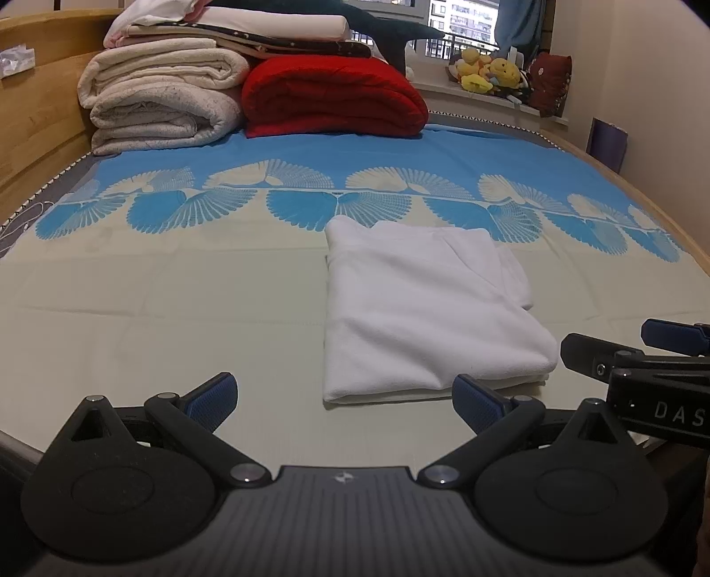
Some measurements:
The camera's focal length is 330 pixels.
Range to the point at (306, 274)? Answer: 16.9 inches
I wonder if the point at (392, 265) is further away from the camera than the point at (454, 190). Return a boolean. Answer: false
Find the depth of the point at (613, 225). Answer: 26.1 inches
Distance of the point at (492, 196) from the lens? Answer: 26.5 inches
